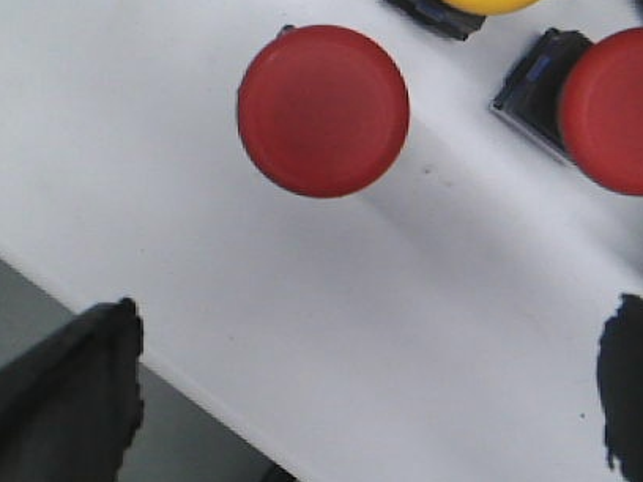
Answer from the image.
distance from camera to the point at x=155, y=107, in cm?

24.1 centimetres

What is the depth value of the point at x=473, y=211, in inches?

9.7 inches

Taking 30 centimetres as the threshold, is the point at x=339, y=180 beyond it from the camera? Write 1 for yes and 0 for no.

0

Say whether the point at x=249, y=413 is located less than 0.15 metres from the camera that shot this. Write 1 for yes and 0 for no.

0

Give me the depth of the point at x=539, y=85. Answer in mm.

204 millimetres

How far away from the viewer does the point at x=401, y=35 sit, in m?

0.237 metres

